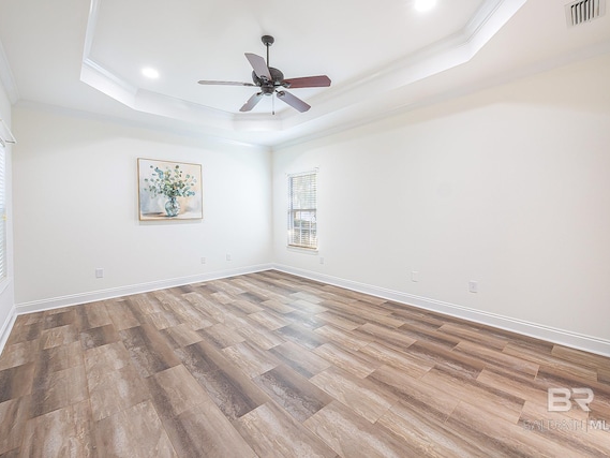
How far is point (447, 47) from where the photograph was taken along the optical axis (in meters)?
2.77

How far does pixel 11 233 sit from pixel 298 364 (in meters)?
3.79

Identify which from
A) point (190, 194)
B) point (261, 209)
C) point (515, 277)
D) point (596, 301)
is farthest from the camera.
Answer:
point (261, 209)

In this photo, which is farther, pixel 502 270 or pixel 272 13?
pixel 502 270

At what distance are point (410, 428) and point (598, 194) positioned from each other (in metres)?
2.60

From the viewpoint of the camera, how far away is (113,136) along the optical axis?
165 inches

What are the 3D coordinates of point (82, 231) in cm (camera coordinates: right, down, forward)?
(-312, 3, 397)

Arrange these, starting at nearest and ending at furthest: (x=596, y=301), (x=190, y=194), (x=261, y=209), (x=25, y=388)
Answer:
1. (x=25, y=388)
2. (x=596, y=301)
3. (x=190, y=194)
4. (x=261, y=209)

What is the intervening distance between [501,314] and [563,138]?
1.85m

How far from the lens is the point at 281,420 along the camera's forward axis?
1695mm

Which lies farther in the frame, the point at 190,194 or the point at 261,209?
the point at 261,209

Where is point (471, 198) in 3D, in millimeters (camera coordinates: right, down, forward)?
(1921, -347, 3175)

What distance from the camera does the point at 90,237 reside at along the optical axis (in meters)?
4.04

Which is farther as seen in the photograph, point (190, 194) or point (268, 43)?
point (190, 194)

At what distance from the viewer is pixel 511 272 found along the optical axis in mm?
2896

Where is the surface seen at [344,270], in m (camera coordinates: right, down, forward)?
(0.67, 0.70, 4.67)

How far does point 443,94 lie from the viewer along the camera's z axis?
10.9 feet

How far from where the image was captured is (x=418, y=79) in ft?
9.90

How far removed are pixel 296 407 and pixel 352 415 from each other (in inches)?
14.2

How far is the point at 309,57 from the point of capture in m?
3.06

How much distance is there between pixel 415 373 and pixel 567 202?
7.07 feet

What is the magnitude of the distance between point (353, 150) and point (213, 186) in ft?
8.64

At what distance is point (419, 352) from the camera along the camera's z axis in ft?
8.21
